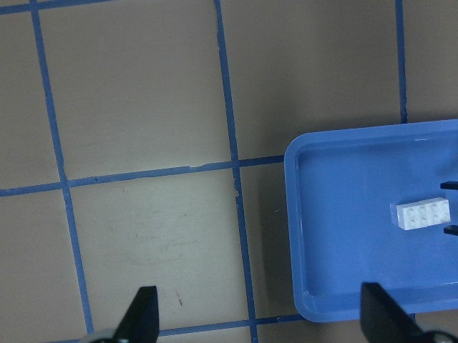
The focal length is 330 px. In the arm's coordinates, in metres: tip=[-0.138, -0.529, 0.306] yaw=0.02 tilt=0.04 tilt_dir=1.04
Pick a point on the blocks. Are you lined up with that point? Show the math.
Blocks: pixel (424, 213)
Where the gripper would land: (236, 196)
Error right in the image ≈ 0.259 m
Error up in the image ≈ -0.026 m
Image right, in the arm's axes = (cos(yaw), sin(yaw)) = (cos(0.02), sin(0.02)) = (1.000, 0.020)
Image up, in the arm's axes = (-sin(yaw), cos(yaw)) = (-0.020, 1.000)
Move = error right × image right + error up × image up = 0.259 × (1.000, 0.020) + (-0.026) × (-0.020, 1.000) = (0.260, -0.021) m
Goal = tip + move = (-0.138, -0.529) + (0.260, -0.021) = (0.122, -0.550) m
Length of the move = √(0.260² + (-0.021)²) = 0.261 m
Lined up (within 0.02 m)? 0.261 ≥ 0.02, so no
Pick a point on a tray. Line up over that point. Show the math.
Tray: pixel (337, 236)
Where the gripper would land: (236, 196)
Error right in the image ≈ 0.145 m
Error up in the image ≈ -0.061 m
Image right, in the arm's axes = (cos(yaw), sin(yaw)) = (cos(0.02), sin(0.02)) = (1.000, 0.020)
Image up, in the arm's axes = (-sin(yaw), cos(yaw)) = (-0.020, 1.000)
Move = error right × image right + error up × image up = 0.145 × (1.000, 0.020) + (-0.061) × (-0.020, 1.000) = (0.146, -0.058) m
Goal = tip + move = (-0.138, -0.529) + (0.146, -0.058) = (0.008, -0.587) m
Length of the move = √(0.146² + (-0.058)²) = 0.157 m
Already lined up (within 0.02 m)? 0.157 ≥ 0.02, so no
